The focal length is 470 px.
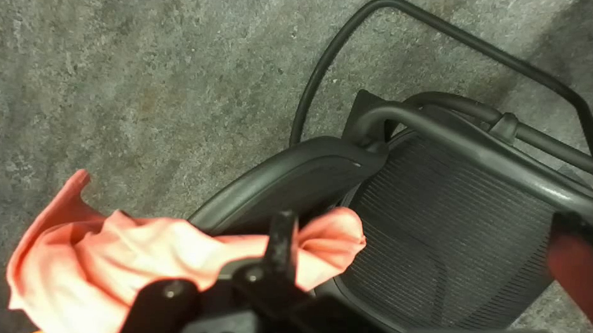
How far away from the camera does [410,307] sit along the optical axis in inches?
38.83

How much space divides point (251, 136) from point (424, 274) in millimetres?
686

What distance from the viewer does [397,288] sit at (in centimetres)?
97.9

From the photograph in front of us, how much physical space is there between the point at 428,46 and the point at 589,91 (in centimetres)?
40.3

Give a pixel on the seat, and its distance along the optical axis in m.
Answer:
(442, 239), 0.897 m

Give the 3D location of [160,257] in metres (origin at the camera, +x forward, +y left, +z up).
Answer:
(0.362, 0.103, -0.070)

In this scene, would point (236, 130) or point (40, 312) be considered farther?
point (236, 130)

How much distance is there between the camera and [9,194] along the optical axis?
1803 mm

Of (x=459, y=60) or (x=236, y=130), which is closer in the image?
(x=459, y=60)

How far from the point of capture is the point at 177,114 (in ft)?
4.758

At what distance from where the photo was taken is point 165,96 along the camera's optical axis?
4.707 ft

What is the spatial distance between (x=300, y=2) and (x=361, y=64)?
8.79 inches

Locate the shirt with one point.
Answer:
[119, 258]

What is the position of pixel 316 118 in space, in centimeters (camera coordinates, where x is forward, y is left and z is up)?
(132.2, -5.8, 13.5)

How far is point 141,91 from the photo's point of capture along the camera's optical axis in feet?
4.763

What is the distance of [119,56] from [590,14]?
4.139 feet

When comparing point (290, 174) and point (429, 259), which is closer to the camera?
point (290, 174)

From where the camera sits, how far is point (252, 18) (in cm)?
126.1

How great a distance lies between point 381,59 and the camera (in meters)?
1.205
